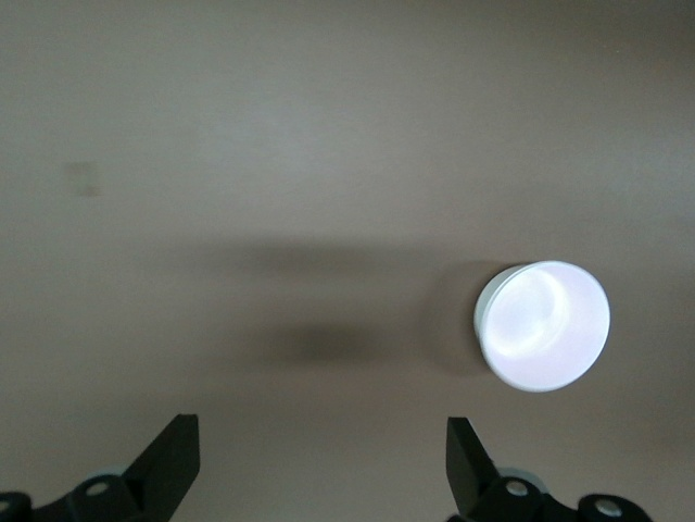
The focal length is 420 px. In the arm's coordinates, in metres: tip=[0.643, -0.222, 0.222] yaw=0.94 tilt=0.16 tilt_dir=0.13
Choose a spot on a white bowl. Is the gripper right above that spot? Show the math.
White bowl: at (541, 320)
Spot straight below the gripper: (311, 281)
Offset right in the image ≈ 0.229 m
Offset up in the image ≈ -0.049 m
Image right, in the arm's axes = (cos(yaw), sin(yaw)) = (cos(0.94), sin(0.94)) = (0.590, 0.808)
Image up, in the arm's axes = (-sin(yaw), cos(yaw)) = (-0.808, 0.590)
Move = offset right × image right + offset up × image up = 0.229 × (0.590, 0.808) + (-0.049) × (-0.808, 0.590) = (0.175, 0.156) m
Goal = tip + move = (0.643, -0.222) + (0.175, 0.156) = (0.818, -0.066) m
Length of the move = √(0.175² + 0.156²) = 0.234 m
Lined up (within 0.02 m)? 0.234 ≥ 0.02, so no
